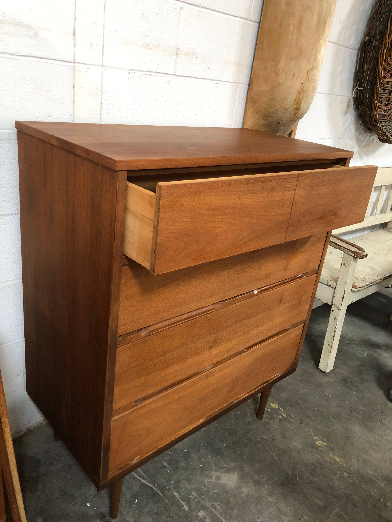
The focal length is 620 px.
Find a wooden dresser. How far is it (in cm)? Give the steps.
Position in the image: (169, 275)
Opposite edges: (56, 435), (272, 137)
Size in pixels = √((272 − 56)² + (435 − 137)²) = 368 px
Physical size ≈ 121.0 cm
Depth = focal length × physical size / size in pixels = 620 × 121.0 / 368 = 203.9 cm
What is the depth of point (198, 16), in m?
2.399
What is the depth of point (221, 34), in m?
2.515
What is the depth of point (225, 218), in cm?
178.3
